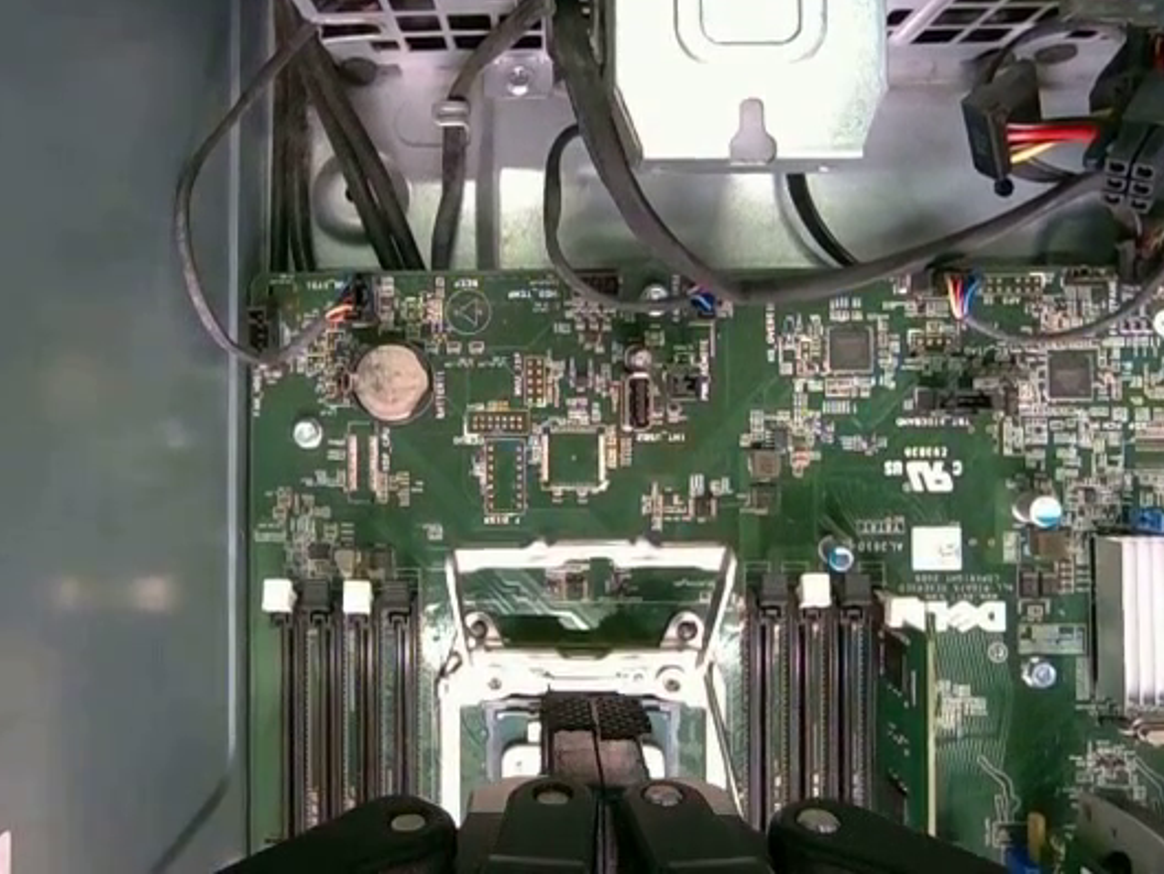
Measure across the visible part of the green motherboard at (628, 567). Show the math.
Physical span ≈ 22.9 cm
Edge pixels: (249, 564), (1120, 573)
Span in the image = √((1120 − 249)² + (573 − 564)²) = 871 px
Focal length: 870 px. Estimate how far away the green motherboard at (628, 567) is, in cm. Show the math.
Distance from the camera = focal length × physical span ÷ span in the image = 870 × 22.9 ÷ 871 = 22.9 cm
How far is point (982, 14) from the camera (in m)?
0.219
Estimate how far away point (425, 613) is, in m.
0.235
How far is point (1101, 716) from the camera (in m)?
0.227
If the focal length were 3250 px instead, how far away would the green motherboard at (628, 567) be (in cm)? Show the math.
Distance from the camera = focal length × physical span ÷ span in the image = 3250 × 22.9 ÷ 871 = 85.4 cm
